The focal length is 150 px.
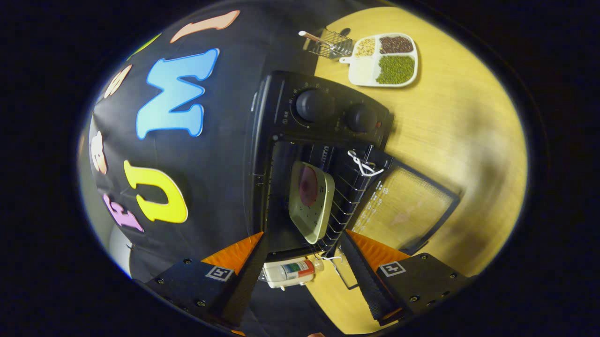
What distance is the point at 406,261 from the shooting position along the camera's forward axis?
62 mm

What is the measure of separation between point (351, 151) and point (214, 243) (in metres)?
0.838

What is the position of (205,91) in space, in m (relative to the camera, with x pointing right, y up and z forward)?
(-0.279, 0.265, 0.308)

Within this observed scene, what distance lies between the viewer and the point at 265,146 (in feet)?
0.426

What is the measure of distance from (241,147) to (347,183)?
369 millimetres

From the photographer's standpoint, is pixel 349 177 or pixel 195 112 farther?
pixel 195 112

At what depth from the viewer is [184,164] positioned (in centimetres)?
39.7

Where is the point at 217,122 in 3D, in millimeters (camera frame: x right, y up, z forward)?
(-250, 167, 375)

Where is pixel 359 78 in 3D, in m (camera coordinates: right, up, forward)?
(0.107, 0.194, 0.208)

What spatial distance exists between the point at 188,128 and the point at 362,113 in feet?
1.530

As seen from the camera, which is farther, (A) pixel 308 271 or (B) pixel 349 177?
(A) pixel 308 271

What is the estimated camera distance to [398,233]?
0.514 ft

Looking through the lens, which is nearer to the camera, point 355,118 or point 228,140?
point 355,118

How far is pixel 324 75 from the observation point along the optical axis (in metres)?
0.335

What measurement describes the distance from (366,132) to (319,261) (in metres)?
0.417

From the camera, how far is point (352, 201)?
0.609 ft

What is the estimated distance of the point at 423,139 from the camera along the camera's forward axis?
0.443 feet

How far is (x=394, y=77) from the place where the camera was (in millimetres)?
145

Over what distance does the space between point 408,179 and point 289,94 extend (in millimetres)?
176

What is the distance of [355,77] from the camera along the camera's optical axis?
0.716ft

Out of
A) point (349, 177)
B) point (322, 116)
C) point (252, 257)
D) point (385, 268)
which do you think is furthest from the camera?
point (349, 177)

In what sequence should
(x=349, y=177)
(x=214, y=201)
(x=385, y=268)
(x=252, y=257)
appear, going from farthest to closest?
(x=214, y=201) → (x=349, y=177) → (x=252, y=257) → (x=385, y=268)

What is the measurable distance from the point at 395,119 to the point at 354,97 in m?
0.089
